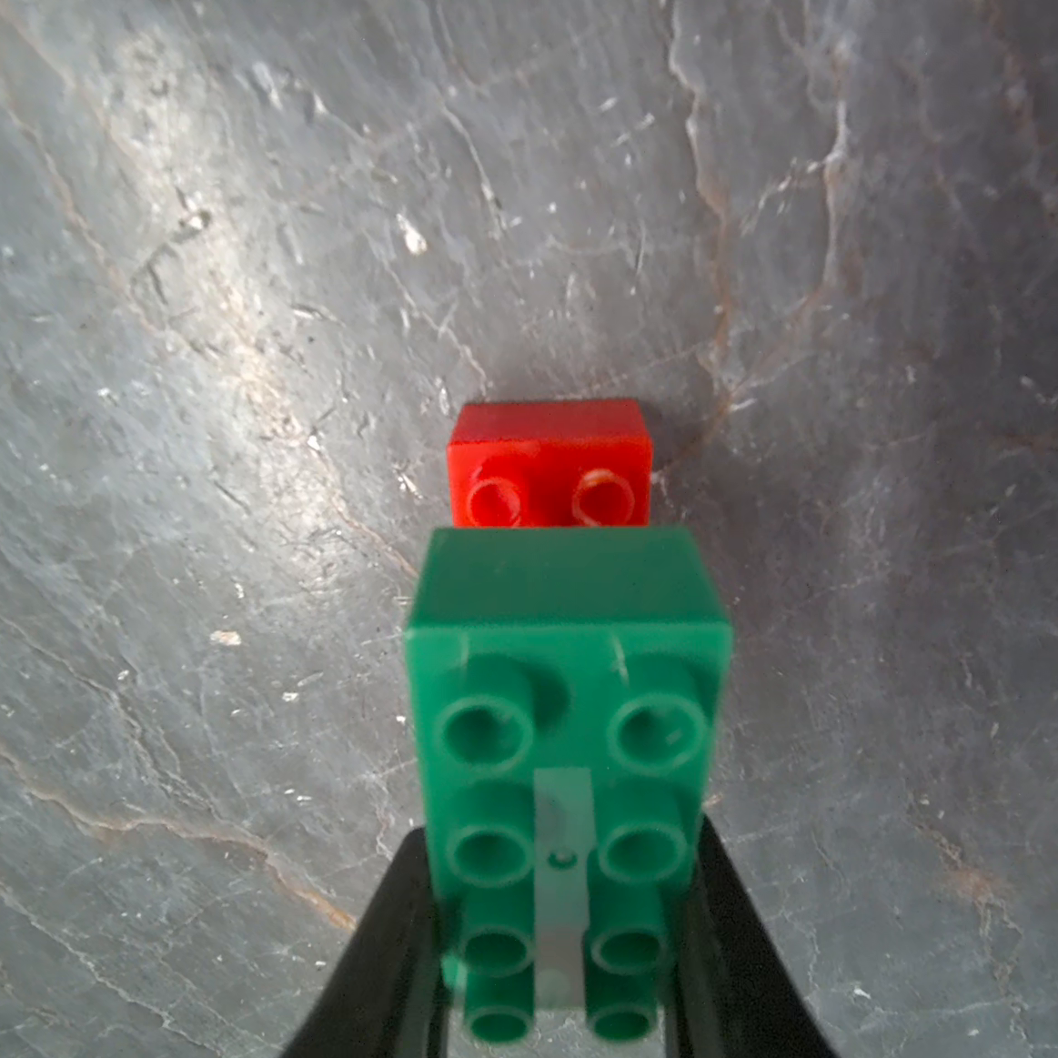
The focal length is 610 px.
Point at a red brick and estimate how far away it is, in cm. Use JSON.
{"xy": [553, 463], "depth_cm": 9.5}
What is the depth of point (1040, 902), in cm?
16.8
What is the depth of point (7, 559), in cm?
12.6
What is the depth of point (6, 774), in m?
0.15
